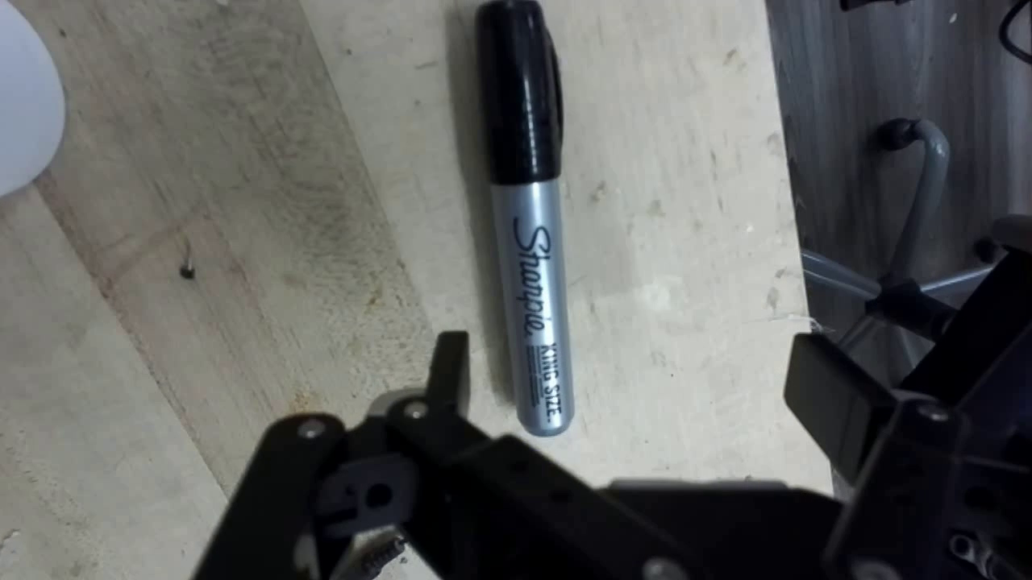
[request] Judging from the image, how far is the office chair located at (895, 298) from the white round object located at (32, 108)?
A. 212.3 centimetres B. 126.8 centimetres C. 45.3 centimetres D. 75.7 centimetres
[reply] B
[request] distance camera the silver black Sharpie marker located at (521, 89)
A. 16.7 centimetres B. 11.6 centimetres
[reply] A
